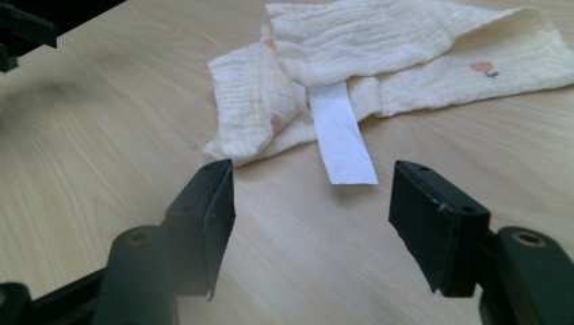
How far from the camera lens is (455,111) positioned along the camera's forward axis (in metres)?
0.201

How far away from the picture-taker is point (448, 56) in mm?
236

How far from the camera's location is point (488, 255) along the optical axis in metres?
0.066

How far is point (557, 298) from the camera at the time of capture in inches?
1.90

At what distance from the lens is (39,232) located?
0.209 metres

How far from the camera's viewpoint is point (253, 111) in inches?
8.55

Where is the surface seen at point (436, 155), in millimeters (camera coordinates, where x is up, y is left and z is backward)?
(4, -93, -182)

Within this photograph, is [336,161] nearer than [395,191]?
No

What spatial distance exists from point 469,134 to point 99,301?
206 millimetres

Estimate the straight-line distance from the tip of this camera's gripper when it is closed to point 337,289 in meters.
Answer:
0.067

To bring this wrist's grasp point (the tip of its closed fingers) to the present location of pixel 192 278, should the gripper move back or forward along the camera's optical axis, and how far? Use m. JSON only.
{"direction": "back", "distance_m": 0.042}

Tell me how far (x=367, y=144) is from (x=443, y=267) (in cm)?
13.3

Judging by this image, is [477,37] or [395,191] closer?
[395,191]

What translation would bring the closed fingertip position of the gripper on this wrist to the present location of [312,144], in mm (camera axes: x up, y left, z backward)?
(19, -9, -97)

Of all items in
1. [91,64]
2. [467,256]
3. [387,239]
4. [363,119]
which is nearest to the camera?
[467,256]

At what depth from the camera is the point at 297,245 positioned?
6.42 inches

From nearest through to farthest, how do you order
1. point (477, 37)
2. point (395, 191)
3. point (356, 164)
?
point (395, 191) < point (356, 164) < point (477, 37)

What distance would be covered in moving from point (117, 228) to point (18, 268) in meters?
0.069

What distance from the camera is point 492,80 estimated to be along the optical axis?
210 mm

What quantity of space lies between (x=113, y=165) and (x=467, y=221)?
24.9cm

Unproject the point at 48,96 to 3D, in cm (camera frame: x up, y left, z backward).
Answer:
(7.6, 27.7, -33.9)

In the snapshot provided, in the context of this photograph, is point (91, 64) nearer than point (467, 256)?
No

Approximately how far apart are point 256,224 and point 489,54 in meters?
0.222

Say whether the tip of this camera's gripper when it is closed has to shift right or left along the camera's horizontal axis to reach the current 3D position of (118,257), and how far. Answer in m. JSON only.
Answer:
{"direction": "left", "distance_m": 0.043}

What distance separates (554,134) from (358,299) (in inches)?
6.07

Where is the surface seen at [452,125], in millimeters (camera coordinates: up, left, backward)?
(24, -110, -194)

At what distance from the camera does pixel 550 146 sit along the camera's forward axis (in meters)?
0.170
